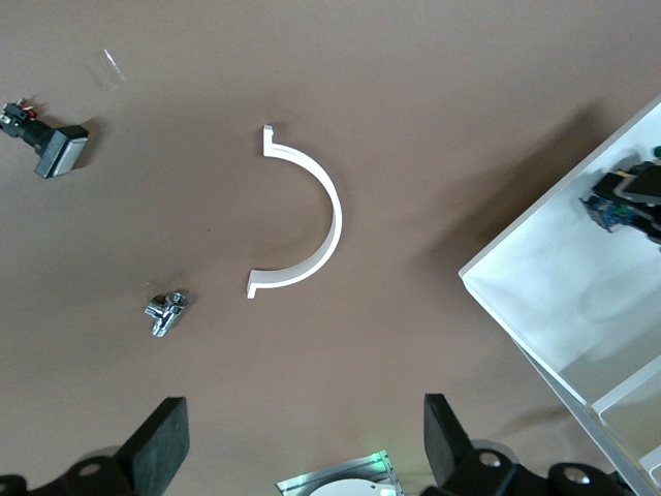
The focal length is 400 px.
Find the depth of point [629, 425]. 16 in.
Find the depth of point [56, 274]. 17 in.
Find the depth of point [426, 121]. 16 in.
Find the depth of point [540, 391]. 25 in.
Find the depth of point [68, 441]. 22 in.
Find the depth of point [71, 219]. 16 in.
